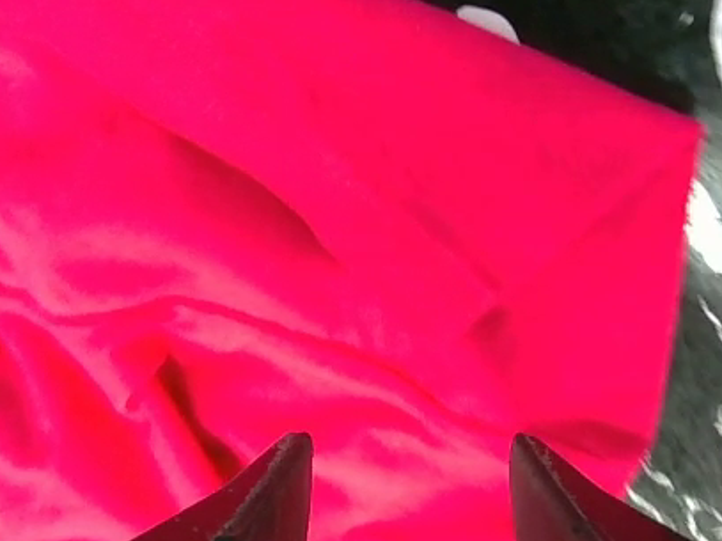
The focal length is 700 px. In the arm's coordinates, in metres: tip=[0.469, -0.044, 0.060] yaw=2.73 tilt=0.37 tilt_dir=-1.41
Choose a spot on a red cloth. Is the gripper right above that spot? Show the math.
Red cloth: at (265, 199)
Going straight down, the gripper lands at: (439, 359)
Gap right in the image ≈ -0.043 m
Gap up in the image ≈ 0.039 m
Image right, in the arm's axes = (cos(yaw), sin(yaw)) = (cos(2.73), sin(2.73)) = (-0.916, 0.400)
Image up, in the arm's axes = (-sin(yaw), cos(yaw)) = (-0.400, -0.916)
Move = gap right × image right + gap up × image up = -0.043 × (-0.916, 0.400) + 0.039 × (-0.400, -0.916) = (0.024, -0.053) m
New position = tip + move = (0.469, -0.044) + (0.024, -0.053) = (0.493, -0.097) m
Distance to move = √(0.024² + (-0.053)²) = 0.058 m
Lined up (within 0.02 m)? 0.058 ≥ 0.02, so no
